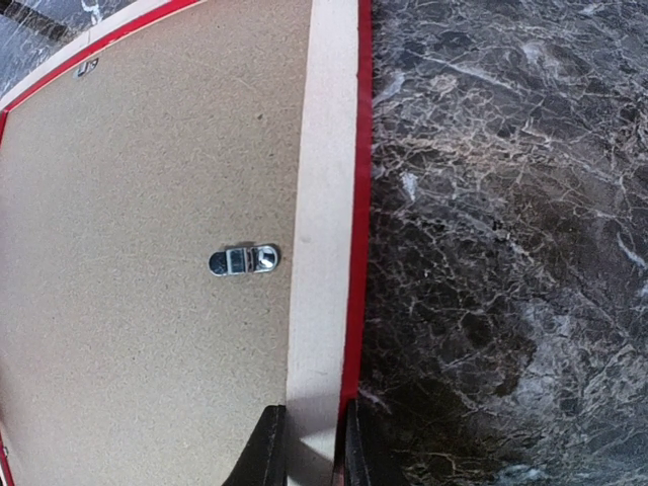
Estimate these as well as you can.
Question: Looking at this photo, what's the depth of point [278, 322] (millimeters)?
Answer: About 102 millimeters

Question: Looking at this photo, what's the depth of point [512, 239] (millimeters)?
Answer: About 90 millimeters

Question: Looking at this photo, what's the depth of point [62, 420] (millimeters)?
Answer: About 140 millimeters

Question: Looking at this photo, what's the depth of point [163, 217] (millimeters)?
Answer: About 121 millimeters

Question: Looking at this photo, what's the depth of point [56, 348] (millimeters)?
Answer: About 140 millimeters

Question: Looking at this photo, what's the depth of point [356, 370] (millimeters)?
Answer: About 97 millimeters

